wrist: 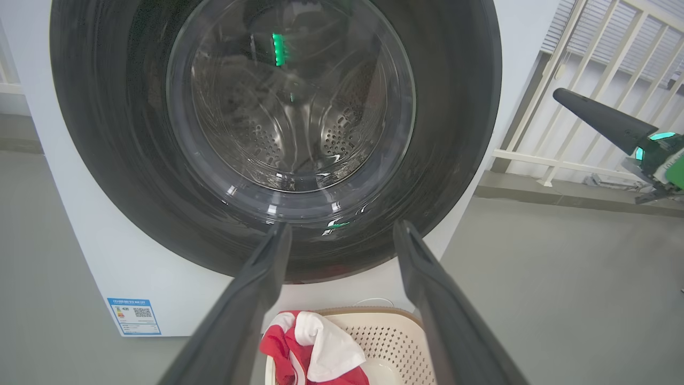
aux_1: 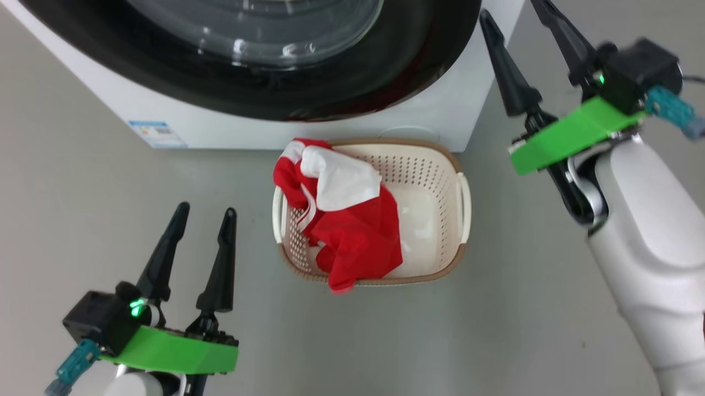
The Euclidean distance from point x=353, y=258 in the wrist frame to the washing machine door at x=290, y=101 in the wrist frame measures 9.8 inches.
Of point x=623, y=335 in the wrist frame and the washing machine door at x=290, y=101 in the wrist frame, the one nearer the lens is the washing machine door at x=290, y=101 in the wrist frame.
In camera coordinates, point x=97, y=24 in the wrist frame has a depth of 8.9 inches.
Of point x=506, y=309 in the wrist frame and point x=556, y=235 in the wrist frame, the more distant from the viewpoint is point x=556, y=235 in the wrist frame.
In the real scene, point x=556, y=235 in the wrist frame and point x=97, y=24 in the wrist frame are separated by 61.0 inches, point to point.
